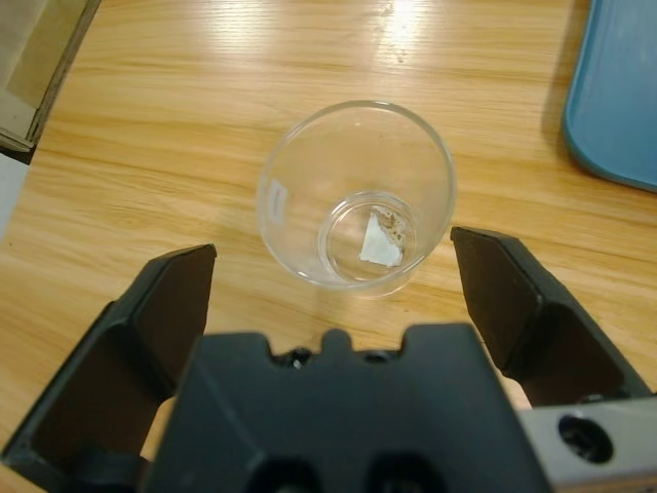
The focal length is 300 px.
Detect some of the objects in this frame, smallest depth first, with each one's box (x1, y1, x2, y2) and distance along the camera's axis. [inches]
- blue plastic tray: [564, 0, 657, 191]; 6.7 in
- wooden box: [0, 0, 100, 152]; 16.3 in

